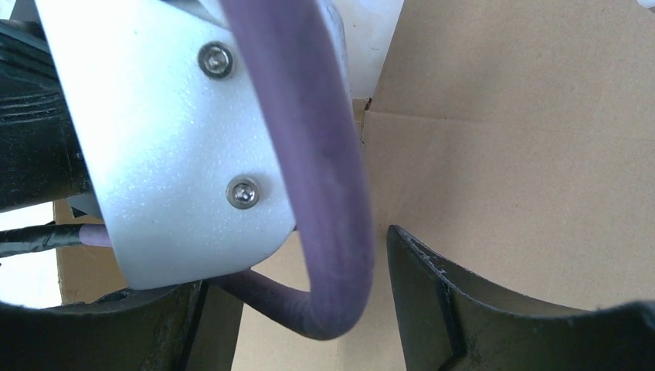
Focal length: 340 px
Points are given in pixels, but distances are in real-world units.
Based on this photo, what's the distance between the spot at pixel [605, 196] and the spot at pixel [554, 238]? I get 3.2 cm.
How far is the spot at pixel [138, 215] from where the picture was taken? Around 7.8 cm.
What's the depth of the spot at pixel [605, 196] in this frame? About 17.3 cm from the camera.
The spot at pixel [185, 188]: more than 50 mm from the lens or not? yes
